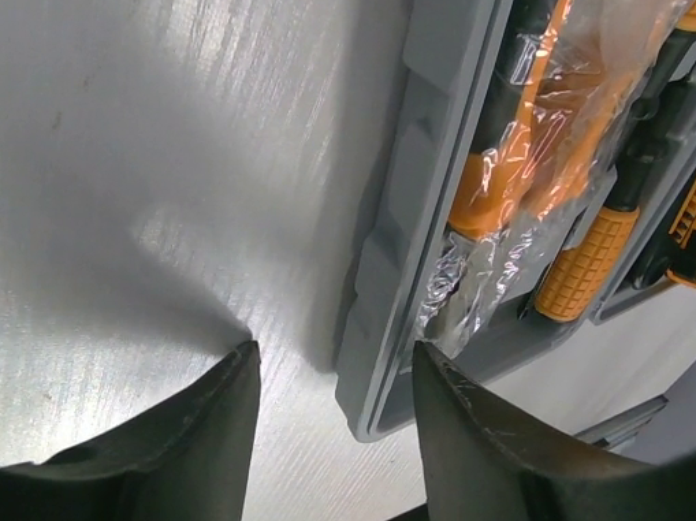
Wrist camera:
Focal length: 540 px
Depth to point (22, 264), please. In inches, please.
Close to 3.6 inches.
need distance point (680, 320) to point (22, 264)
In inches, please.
I get 21.3 inches.
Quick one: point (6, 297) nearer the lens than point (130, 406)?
Yes.
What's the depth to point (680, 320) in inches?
Its depth is about 19.3 inches.
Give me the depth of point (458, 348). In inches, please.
6.8 inches or so.
